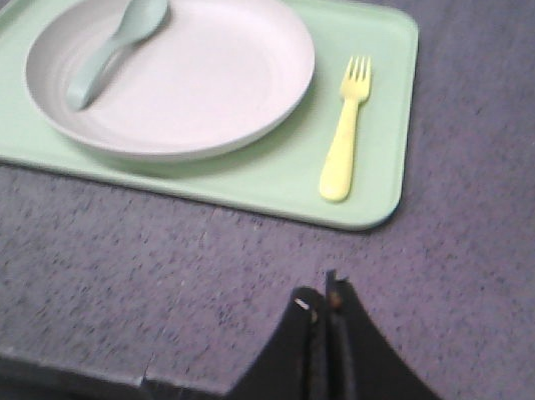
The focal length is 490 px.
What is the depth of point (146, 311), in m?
0.291
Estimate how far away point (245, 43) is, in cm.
46.3
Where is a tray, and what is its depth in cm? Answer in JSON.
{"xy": [270, 177], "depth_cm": 36.2}
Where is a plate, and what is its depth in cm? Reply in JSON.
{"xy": [222, 74], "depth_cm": 43.2}
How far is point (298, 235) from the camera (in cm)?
33.2
